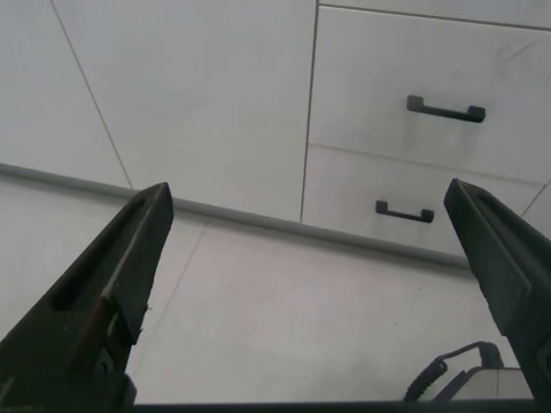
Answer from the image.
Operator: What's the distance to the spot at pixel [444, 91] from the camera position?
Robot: 51.5 cm.
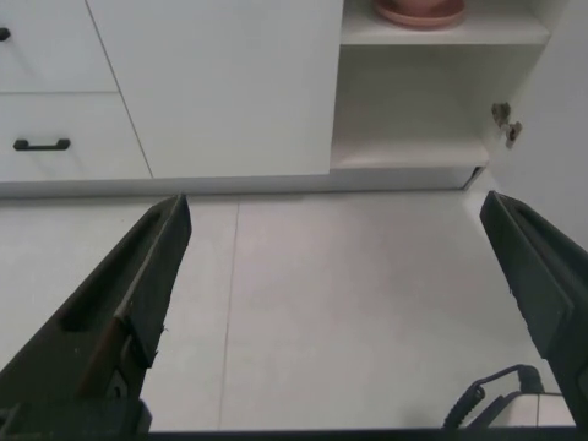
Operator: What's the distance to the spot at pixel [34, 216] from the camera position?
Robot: 95.8 cm.
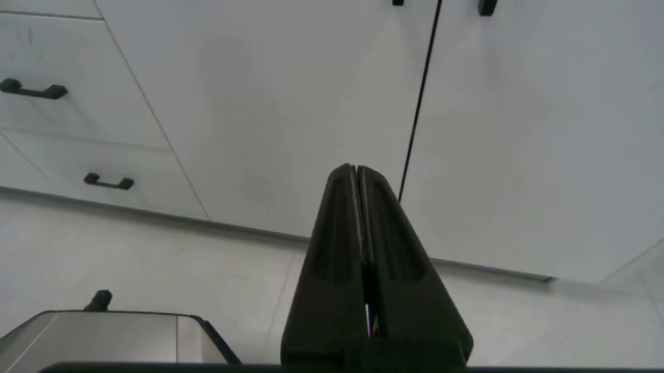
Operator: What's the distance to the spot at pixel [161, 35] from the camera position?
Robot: 42.6 cm.
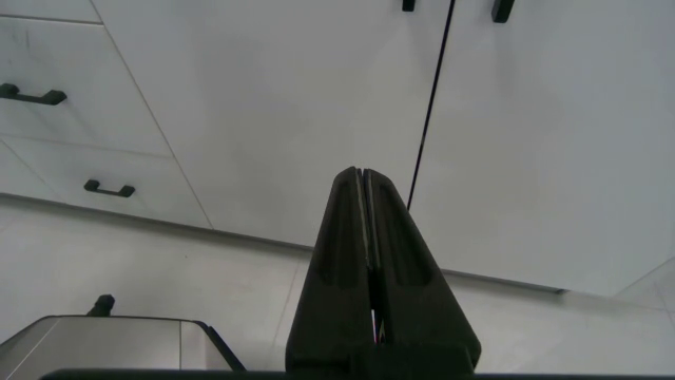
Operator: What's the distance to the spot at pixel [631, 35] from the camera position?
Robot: 33.2 cm.
